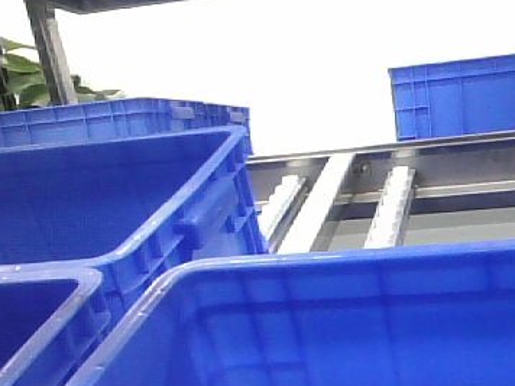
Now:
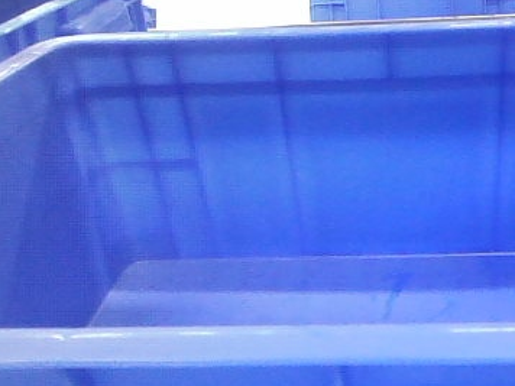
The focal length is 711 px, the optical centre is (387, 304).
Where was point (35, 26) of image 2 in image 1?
[156, 233]
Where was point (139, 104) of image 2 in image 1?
[253, 318]
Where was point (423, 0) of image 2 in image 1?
[504, 99]
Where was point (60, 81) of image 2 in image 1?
[182, 308]
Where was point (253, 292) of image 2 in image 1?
out of view
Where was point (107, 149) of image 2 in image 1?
[224, 356]
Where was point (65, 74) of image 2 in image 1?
[187, 299]
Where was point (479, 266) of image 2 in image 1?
out of view
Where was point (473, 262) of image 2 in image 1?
out of view
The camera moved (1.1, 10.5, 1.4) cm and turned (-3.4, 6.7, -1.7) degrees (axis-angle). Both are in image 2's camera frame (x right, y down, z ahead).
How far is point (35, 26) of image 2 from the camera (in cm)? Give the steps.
In image 1: (156, 233)
Lens distortion: small
With the camera's turn undone = (156, 233) rotated by (3.4, -6.7, 1.7) degrees = (61, 177)
Disparity in y = 177 - 26 = 151 px
Pixels from centre = 177 - 304 = -127 px
Depth = (focal length · move down - pixels from centre · move ahead) / disparity = (711 · 10.5 - (-127) · 1.4) / 151 = (7465.5 - (-177.8)) / 151 = 7643.3 / 151 = 50.6 cm
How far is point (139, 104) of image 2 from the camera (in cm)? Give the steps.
In image 1: (253, 318)
Lens distortion: small
With the camera's turn undone = (253, 318) rotated by (3.4, -6.7, 1.7) degrees = (165, 270)
Disparity in y = 270 - 104 = 166 px
Pixels from centre = 270 - 304 = -34 px
Depth = (focal length · move down - pixels from centre · move ahead) / disparity = (711 · 10.5 - (-34) · 1.4) / 166 = (7465.5 - (-47.6)) / 166 = 7513.1 / 166 = 45.3 cm
